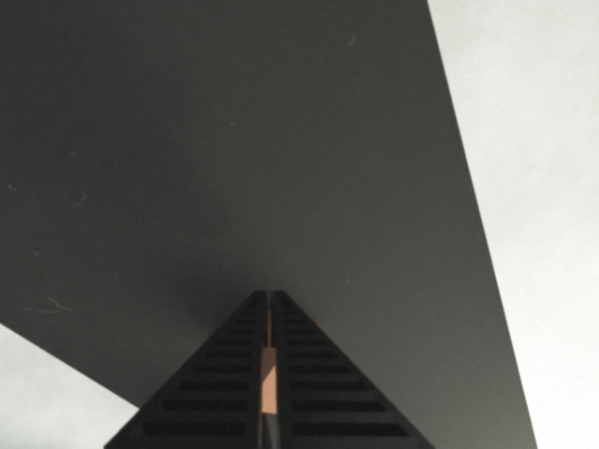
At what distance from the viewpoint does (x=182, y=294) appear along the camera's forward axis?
0.154 metres

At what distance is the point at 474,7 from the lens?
0.125 meters

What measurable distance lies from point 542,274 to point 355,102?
16.1 centimetres

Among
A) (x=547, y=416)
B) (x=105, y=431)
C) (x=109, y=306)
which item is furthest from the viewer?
(x=547, y=416)

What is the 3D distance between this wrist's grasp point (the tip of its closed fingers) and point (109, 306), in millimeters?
77

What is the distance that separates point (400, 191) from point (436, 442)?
9.72 inches

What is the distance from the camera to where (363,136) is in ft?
0.452

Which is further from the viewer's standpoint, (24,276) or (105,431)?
(105,431)

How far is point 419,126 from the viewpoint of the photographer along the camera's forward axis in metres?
0.142

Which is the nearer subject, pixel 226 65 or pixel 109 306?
pixel 226 65

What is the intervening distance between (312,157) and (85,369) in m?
0.150

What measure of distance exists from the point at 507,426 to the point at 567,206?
0.219 meters

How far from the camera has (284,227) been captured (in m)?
0.150

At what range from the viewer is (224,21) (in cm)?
10.5

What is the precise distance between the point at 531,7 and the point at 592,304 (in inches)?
7.88

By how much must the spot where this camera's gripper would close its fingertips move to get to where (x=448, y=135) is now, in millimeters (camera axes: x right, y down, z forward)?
(72, -64, 20)

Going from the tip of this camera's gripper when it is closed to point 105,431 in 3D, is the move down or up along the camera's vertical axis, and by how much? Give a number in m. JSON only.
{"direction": "down", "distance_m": 0.093}

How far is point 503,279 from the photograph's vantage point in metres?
0.205

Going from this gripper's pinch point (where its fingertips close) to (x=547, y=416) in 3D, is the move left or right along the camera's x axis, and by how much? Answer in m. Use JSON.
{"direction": "right", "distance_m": 0.222}

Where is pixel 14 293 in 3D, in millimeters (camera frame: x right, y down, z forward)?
(-118, 28, 132)

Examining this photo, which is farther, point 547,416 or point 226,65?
point 547,416

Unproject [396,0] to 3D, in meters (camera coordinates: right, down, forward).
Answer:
(0.031, -0.074, 0.116)

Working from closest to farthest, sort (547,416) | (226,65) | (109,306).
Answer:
(226,65), (109,306), (547,416)

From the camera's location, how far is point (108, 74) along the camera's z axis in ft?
0.339

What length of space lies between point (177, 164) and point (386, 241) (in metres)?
0.102

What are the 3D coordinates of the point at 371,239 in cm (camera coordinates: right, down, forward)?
(3.3, 0.7, 16.6)

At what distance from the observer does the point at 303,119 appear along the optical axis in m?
0.128
